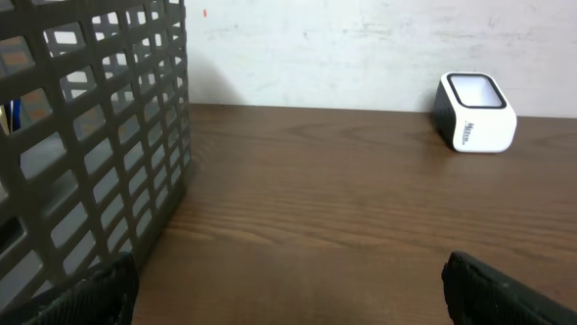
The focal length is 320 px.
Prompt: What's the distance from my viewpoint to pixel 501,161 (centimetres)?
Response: That's 45.7 cm.

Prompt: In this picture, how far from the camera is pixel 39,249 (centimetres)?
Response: Close to 15.7 cm.

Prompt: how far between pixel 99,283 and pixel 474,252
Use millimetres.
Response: Roughly 335 mm.

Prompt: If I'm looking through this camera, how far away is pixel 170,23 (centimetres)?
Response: About 27.8 cm.

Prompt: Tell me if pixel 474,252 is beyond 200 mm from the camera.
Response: yes

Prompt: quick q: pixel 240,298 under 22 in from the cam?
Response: yes

